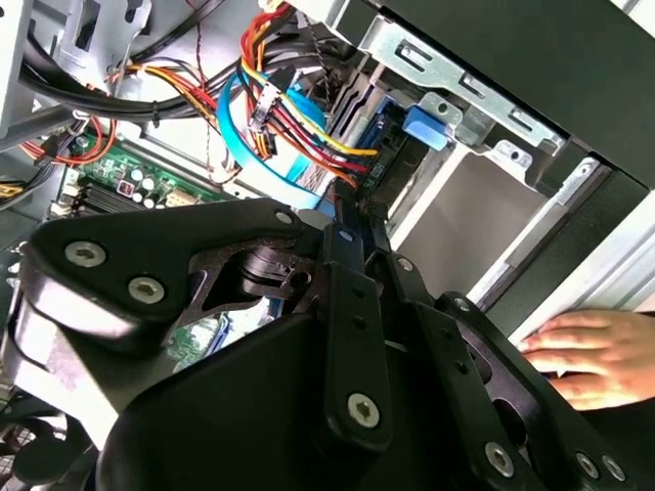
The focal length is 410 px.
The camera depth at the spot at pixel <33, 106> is 22.7 cm.
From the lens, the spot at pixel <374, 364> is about 7.4 cm away.
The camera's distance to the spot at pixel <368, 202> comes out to 16.0 cm.
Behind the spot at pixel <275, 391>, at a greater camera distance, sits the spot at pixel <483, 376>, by 3.8 cm.
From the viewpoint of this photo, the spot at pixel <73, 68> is 22.7 cm away.
